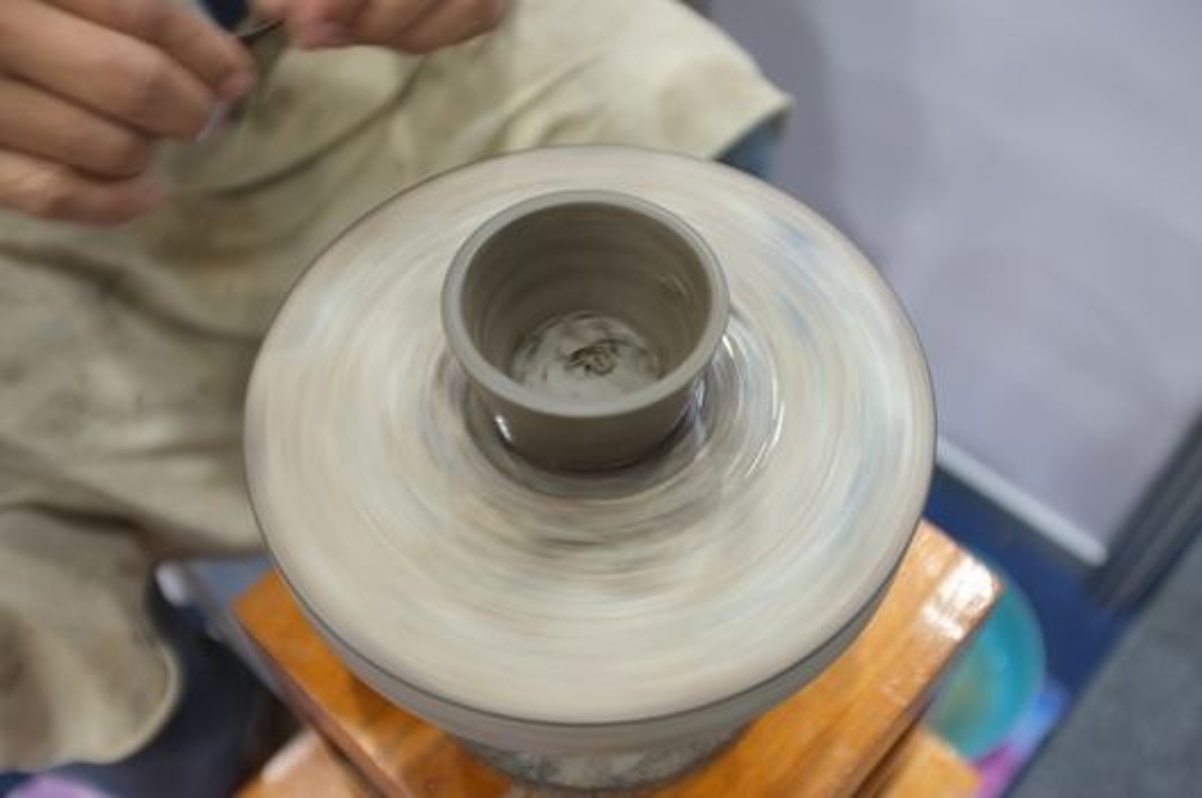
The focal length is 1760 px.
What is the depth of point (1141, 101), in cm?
80.6
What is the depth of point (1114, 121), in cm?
82.8
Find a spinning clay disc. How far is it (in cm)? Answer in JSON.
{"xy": [603, 546], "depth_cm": 54.6}
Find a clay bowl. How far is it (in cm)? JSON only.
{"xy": [585, 324], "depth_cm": 60.3}
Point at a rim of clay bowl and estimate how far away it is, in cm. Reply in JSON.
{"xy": [585, 404], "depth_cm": 51.6}
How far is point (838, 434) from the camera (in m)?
0.564
